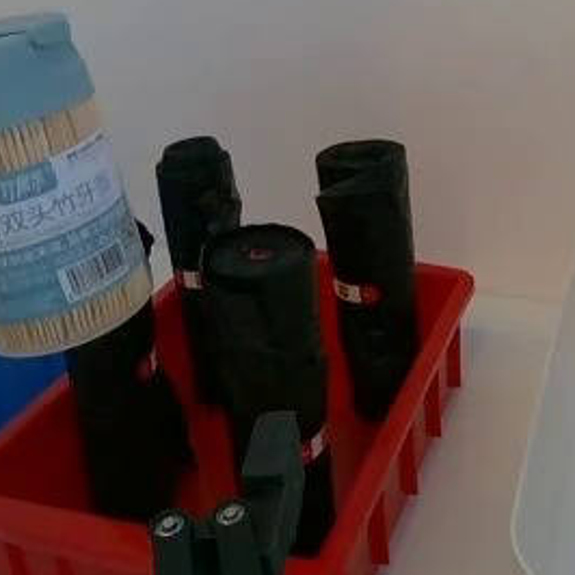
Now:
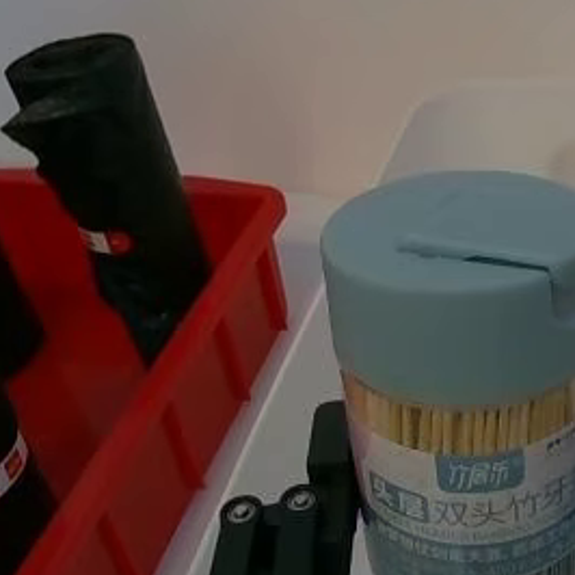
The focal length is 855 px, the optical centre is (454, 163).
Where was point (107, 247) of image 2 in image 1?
[358, 298]
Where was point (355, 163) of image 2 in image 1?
[503, 266]
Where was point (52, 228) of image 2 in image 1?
hidden
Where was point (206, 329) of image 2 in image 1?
[435, 364]
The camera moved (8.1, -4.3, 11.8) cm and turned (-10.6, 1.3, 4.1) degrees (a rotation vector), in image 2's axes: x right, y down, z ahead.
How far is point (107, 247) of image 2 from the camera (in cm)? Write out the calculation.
In image 1: (358, 298)
Lens distortion: small
Without the rotation = (358, 298) rotated by (10.6, -1.3, -4.1) degrees = (344, 146)
Parallax in x = 344 - 107 = 237 px
Pixels from centre = 344 - 454 = -110 px
Depth = (focal length * move right - pixels from centre * move ahead) / parallax = (855 * 8.1 - (-110) * 11.8) / 237 = (6925.5 - (-1298)) / 237 = 8223.5 / 237 = 34.7 cm
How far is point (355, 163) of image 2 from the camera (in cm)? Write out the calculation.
In image 1: (503, 266)
Lens distortion: small
Without the rotation = (503, 266) rotated by (10.6, -1.3, -4.1) degrees = (485, 104)
Parallax in x = 485 - 355 = 130 px
Pixels from centre = 485 - 454 = 31 px
Depth = (focal length * move right - pixels from centre * move ahead) / parallax = (855 * 8.1 - 31 * 11.8) / 130 = (6925.5 - 365.8) / 130 = 6559.7 / 130 = 50.5 cm
